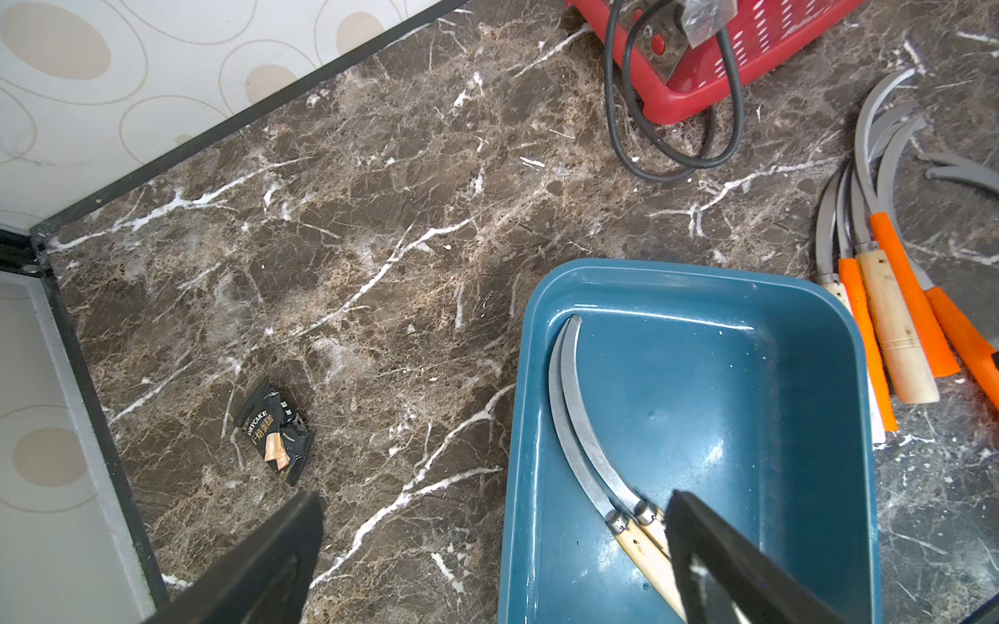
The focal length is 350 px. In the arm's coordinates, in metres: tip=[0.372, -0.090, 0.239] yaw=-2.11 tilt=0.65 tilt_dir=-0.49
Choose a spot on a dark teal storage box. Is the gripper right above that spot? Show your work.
Dark teal storage box: at (729, 404)
Spot straight below the gripper: (505, 416)
Error right in the picture ≈ 0.200 m
Error up in the picture ≈ 0.010 m
Picture right, in the arm's axes = (cos(yaw), sin(yaw)) = (cos(-2.11), sin(-2.11)) = (-0.513, -0.858)
Picture up, in the arm's axes = (-sin(yaw), cos(yaw)) = (0.858, -0.513)
Move = error right × picture right + error up × picture up = 0.200 × (-0.513, -0.858) + 0.010 × (0.858, -0.513) = (-0.094, -0.177) m
New position = tip + move = (0.372, -0.090) + (-0.094, -0.177) = (0.278, -0.267) m
Length of the move = √((-0.094)² + (-0.177)²) = 0.200 m
Lined up (within 0.02 m)? 0.200 ≥ 0.02, so no
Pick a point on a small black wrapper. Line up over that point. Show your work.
Small black wrapper: at (272, 431)
Spot straight below the gripper: (505, 416)
Error right in the picture ≈ -0.202 m
Error up in the picture ≈ -0.009 m
Picture right, in the arm's axes = (cos(yaw), sin(yaw)) = (cos(-2.11), sin(-2.11)) = (-0.513, -0.858)
Picture up, in the arm's axes = (-sin(yaw), cos(yaw)) = (0.858, -0.513)
Move = error right × picture right + error up × picture up = -0.202 × (-0.513, -0.858) + (-0.009) × (0.858, -0.513) = (0.096, 0.178) m
New position = tip + move = (0.372, -0.090) + (0.096, 0.178) = (0.468, 0.088) m
Length of the move = √(0.096² + 0.178²) = 0.202 m
Lined up before moving (within 0.02 m)? 0.202 ≥ 0.02, so no
